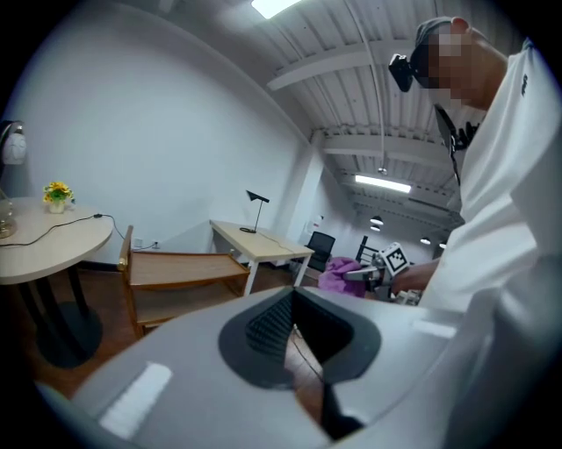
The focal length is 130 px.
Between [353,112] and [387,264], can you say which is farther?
[353,112]

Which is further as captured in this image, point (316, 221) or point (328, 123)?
point (316, 221)

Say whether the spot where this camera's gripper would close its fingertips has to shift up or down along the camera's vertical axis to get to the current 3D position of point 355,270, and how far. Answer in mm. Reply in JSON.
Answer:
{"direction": "down", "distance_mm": 90}

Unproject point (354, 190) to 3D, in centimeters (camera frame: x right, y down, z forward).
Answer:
(278.9, -123.7, 490.6)

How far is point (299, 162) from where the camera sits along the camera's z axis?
238.1 cm

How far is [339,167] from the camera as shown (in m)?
3.771

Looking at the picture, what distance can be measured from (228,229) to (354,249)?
5.319 meters

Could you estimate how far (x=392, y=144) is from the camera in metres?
1.580

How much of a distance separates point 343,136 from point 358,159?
40.56 inches

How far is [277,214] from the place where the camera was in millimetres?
2368

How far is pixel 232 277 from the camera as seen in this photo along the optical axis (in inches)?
26.61

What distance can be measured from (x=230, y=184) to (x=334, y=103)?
1.933 m

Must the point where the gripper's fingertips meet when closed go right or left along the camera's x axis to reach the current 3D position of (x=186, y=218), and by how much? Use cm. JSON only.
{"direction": "left", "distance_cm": 107.9}

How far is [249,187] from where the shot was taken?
1771 mm

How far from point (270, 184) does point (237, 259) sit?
1.278 meters

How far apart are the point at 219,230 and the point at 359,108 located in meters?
2.468

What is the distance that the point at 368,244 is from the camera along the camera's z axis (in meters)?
4.893

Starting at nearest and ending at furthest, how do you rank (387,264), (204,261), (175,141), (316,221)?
(387,264) → (204,261) → (175,141) → (316,221)

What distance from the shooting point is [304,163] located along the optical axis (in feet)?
7.639

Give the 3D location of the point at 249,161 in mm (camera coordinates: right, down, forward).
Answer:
(-463, -797, 1651)

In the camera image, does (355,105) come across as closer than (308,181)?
Yes

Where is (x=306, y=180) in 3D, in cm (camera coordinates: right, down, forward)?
(38.4, -74.6, 231.8)

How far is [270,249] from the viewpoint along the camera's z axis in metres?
1.129

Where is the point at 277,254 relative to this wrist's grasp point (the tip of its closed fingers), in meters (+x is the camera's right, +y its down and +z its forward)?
(-0.069, 0.216, 0.940)

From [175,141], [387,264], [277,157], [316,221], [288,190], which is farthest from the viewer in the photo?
[316,221]

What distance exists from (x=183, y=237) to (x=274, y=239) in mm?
1046

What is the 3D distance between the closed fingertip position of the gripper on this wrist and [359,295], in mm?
361
